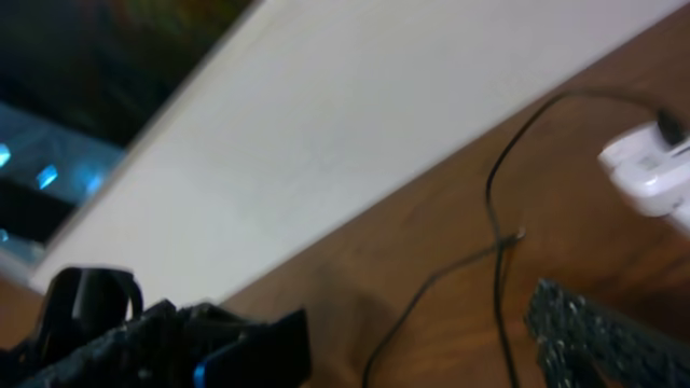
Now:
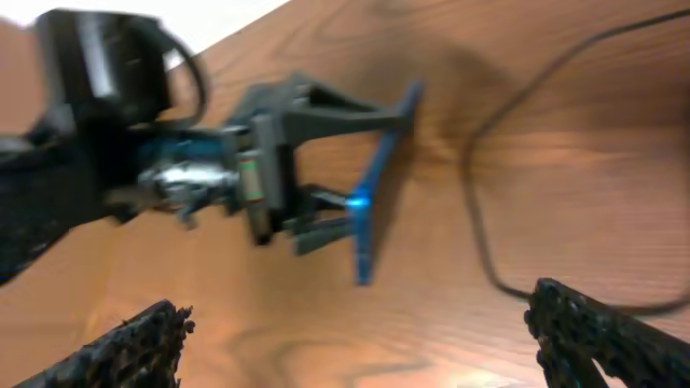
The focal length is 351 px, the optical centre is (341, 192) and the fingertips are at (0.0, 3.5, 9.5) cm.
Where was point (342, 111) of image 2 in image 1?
[225, 322]
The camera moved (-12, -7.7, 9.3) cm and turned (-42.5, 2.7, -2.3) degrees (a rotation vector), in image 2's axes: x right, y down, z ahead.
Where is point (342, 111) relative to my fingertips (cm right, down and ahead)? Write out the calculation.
In image 1: (225, 322)
Lens distortion: small
With the camera's turn undone = (225, 322) rotated by (42.5, -2.7, 2.3) degrees = (204, 43)
Shift in x = 204 - 342 = -138 px
Pixels from centre = 204 - 341 = -137 px
Depth = (focal length × move right - pixels from centre × move ahead) / shift = (351 × (-12) - (-137) × 9.3) / (-138) = (-4212 - (-1274.1)) / (-138) = -2937.9 / (-138) = 21.3 cm
Right of the camera = (x - centre x) × depth / focal length = (342 - 341) × 21.3 / 351 = 0.1 cm
Down from the camera = (y - centre y) × depth / focal length = (111 - 192) × 21.3 / 351 = -4.9 cm
From the fingertips = (right, down, depth) - fingertips = (0.1, -4.9, 21.3) - (0.0, 3.5, 9.5) = (0.1, -8.4, 11.8) cm
Would the fingertips close on that exact spot? no
